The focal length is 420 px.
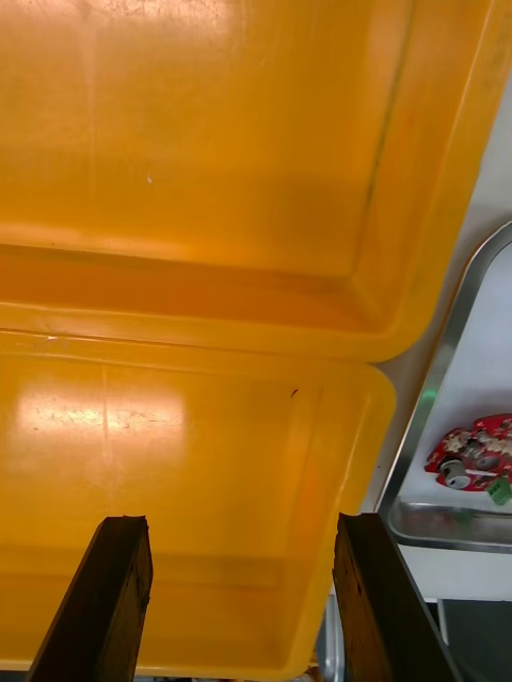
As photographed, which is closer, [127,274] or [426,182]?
[426,182]

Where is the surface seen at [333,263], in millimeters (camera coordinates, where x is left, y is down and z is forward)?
(-52, -40, 250)

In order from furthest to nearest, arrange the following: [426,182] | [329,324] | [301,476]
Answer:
[301,476] > [329,324] > [426,182]

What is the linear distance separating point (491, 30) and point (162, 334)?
17.1 cm

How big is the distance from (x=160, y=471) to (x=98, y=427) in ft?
0.192

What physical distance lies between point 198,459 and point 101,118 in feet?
0.763

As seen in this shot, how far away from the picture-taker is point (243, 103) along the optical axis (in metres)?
0.212

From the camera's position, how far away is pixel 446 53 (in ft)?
0.550

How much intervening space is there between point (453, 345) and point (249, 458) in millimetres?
164

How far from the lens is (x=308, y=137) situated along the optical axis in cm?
22.0

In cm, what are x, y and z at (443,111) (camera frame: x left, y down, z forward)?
(-7.9, -8.8, 16.5)

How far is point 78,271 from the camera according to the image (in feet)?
0.753

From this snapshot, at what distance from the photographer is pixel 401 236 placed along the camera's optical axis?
0.194 metres

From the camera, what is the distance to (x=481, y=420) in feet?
0.935

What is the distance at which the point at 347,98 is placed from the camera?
0.212 metres

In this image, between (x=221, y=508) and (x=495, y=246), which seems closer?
(x=495, y=246)

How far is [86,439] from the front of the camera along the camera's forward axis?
0.998ft

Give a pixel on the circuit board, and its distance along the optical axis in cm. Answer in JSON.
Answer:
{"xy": [474, 458], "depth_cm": 30.7}
